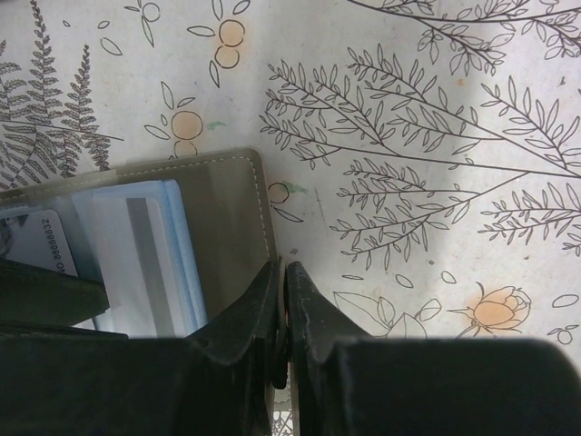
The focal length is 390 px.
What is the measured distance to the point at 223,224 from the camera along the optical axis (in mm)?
155

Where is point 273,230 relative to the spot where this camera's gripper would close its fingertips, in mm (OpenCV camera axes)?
(-4, -15, 2)

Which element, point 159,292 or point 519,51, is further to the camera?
point 159,292

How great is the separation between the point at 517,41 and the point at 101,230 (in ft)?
0.538

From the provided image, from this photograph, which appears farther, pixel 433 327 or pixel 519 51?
pixel 433 327

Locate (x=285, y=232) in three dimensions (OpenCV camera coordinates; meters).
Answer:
(-0.002, 0.006, 0.150)

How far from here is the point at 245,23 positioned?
0.136m

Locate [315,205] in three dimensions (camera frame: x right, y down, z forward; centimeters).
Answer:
(0.9, -0.5, 14.6)

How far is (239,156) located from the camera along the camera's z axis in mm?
147

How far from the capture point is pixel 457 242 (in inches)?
5.47

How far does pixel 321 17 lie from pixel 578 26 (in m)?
0.078

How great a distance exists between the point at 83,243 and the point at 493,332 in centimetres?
16.7

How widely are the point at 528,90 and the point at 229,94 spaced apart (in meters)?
0.099

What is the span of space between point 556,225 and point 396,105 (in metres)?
0.067

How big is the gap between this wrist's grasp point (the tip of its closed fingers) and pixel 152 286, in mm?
54

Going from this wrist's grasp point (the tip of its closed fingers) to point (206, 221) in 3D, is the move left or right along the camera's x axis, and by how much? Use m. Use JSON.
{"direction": "left", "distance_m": 0.031}

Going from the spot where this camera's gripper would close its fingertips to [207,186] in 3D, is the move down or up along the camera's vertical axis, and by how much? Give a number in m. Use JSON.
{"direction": "up", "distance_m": 0.032}

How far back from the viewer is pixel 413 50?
12.8cm

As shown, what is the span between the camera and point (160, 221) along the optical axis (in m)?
0.147

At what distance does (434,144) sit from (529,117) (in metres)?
0.030

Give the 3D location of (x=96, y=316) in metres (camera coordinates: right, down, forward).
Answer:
(-0.086, 0.043, 0.171)

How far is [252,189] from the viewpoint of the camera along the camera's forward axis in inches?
5.84

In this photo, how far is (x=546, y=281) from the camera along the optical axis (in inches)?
5.37

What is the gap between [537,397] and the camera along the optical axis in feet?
0.099
